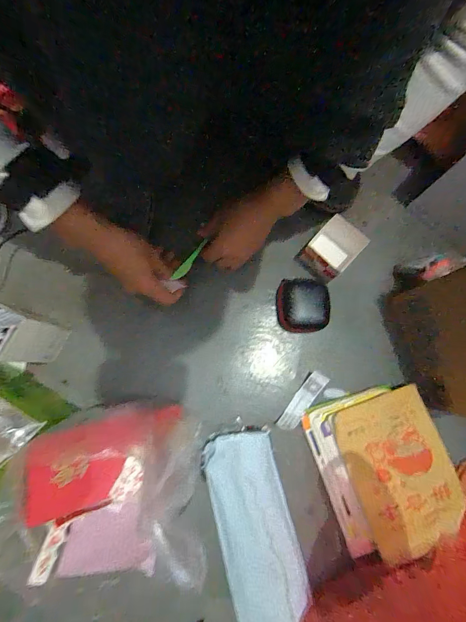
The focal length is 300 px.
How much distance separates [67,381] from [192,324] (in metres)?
0.195

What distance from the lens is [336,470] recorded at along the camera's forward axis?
39.5 cm

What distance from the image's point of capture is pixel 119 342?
43.2cm

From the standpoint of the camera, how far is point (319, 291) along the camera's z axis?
1.419 ft

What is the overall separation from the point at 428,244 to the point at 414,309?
9.6 centimetres

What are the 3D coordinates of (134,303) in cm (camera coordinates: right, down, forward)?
(-14.6, -1.2, 43.9)

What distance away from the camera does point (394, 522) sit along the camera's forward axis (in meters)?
0.374

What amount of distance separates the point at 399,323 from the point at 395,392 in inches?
3.75

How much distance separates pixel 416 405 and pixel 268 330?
0.724ft

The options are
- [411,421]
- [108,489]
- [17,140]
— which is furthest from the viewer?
[411,421]

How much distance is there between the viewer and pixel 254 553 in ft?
1.190

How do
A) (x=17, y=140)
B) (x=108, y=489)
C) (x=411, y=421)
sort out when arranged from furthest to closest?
(x=411, y=421) > (x=108, y=489) > (x=17, y=140)

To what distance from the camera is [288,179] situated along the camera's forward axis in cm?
32.7

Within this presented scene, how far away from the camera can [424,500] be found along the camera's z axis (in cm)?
37.7

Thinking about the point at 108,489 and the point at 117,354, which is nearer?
the point at 108,489

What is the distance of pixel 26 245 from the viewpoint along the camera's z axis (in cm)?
45.3

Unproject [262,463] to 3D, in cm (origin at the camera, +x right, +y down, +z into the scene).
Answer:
(3.9, 20.1, 38.8)

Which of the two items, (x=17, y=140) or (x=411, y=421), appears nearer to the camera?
(x=17, y=140)

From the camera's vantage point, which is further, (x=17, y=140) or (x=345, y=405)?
(x=345, y=405)

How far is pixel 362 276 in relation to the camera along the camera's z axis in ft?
1.666

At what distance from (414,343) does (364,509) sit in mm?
226

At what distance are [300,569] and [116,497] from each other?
24.8 cm

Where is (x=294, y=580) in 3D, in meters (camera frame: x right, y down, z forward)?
(0.076, 0.333, 0.366)
